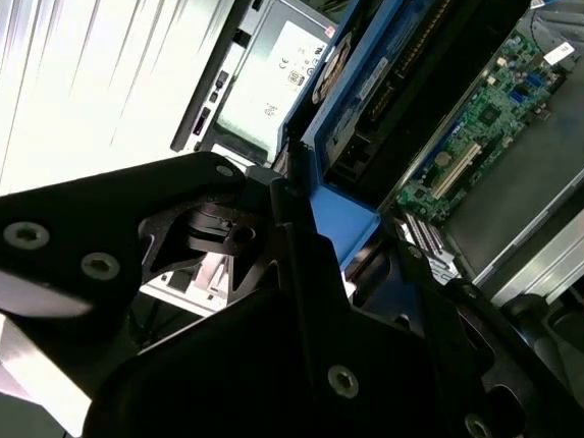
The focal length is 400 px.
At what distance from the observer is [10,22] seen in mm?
460

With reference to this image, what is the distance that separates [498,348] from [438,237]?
439mm

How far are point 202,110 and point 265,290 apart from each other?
28.0 centimetres

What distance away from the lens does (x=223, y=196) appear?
0.103 metres

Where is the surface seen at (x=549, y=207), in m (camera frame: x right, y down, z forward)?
(0.246, -0.011, 0.375)

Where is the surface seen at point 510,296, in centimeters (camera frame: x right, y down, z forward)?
(35.8, 12.8, 65.0)

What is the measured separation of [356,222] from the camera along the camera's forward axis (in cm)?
13.3

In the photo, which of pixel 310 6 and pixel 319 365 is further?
pixel 310 6

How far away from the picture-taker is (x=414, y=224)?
0.516 m

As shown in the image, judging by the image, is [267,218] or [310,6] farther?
[310,6]

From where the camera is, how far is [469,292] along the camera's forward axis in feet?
0.391

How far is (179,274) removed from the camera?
0.615m

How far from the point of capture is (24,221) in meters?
0.070

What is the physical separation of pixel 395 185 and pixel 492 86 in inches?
16.29

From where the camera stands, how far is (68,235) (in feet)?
0.233

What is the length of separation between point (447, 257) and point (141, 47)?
1.410 ft

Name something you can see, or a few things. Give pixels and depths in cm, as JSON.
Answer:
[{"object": "disk", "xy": [387, 73], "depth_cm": 12.4}]

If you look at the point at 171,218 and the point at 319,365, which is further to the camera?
the point at 171,218
